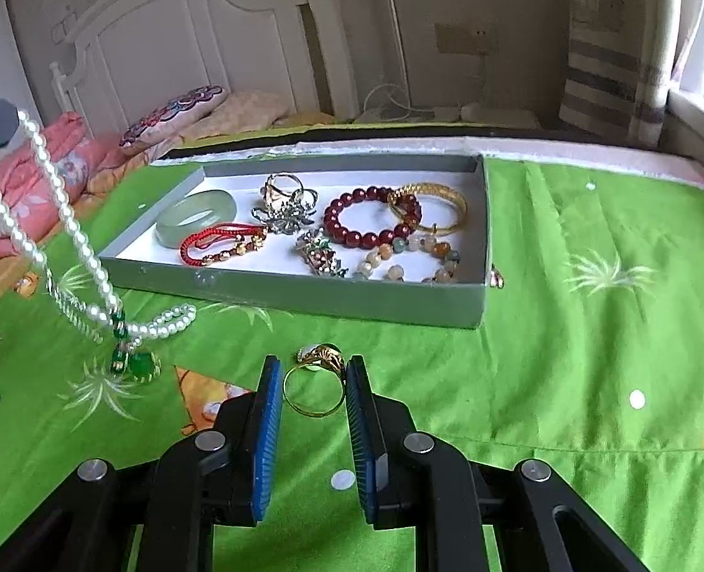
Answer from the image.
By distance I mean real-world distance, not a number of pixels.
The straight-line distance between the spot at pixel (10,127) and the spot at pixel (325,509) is 0.20 m.
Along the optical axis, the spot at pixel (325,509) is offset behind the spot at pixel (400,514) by 0.07 m.
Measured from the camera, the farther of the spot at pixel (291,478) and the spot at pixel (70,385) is the spot at pixel (70,385).
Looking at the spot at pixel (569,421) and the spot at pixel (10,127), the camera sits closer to the spot at pixel (10,127).
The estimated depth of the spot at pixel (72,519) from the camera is 0.05 m.
